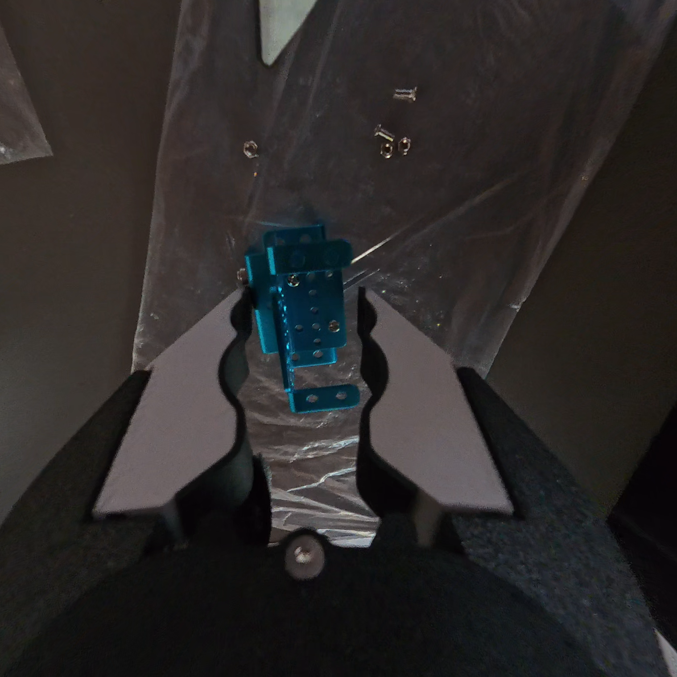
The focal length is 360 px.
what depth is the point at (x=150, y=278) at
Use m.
Close to 0.156 m.
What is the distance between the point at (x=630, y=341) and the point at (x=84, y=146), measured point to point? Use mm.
I get 271 mm.
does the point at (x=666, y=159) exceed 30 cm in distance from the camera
No
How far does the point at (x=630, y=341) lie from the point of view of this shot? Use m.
Maybe 0.200 m.
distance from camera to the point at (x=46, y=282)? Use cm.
Around 15.0 cm.
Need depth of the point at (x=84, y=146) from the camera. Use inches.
5.2 in from the camera.
